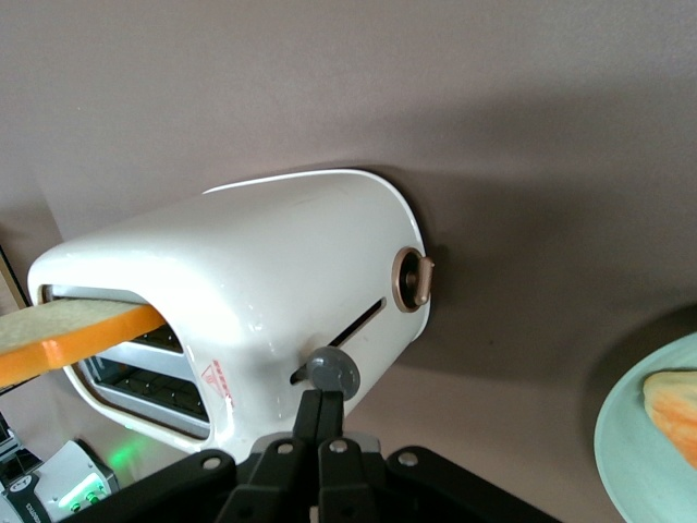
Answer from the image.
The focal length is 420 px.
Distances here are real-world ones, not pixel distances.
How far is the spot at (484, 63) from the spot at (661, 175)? distance from the spot at (484, 63) to the spot at (661, 175) is roughly 4.2 in
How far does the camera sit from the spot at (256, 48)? Along the camera's viewing axis, the spot at (256, 48) is 11.9 in out.
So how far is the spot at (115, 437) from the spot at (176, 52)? The distance of the spot at (115, 437) from the spot at (176, 52) is about 29.9 in.
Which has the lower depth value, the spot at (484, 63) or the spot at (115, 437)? Of the spot at (484, 63) and the spot at (115, 437), nearest the camera position is the spot at (484, 63).
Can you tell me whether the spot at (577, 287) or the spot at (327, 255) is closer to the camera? Of the spot at (577, 287) and the spot at (327, 255), the lower depth value goes to the spot at (327, 255).
